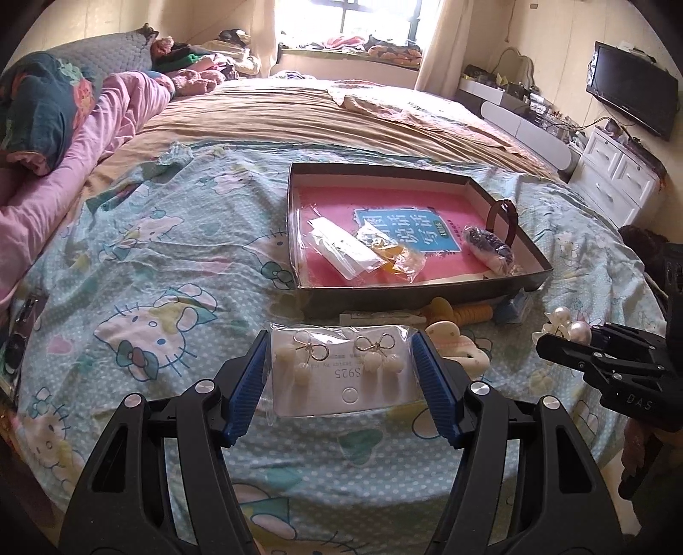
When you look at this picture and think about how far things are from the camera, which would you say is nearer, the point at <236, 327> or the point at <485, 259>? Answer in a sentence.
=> The nearer one is the point at <236, 327>.
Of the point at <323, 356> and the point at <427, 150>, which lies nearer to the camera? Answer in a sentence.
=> The closer one is the point at <323, 356>.
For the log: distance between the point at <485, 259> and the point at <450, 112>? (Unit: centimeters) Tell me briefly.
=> About 116.7 cm.
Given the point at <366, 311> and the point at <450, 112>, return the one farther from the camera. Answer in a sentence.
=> The point at <450, 112> is the farther one.
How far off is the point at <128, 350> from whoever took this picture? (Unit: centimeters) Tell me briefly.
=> Somewhere near 15.2 cm.
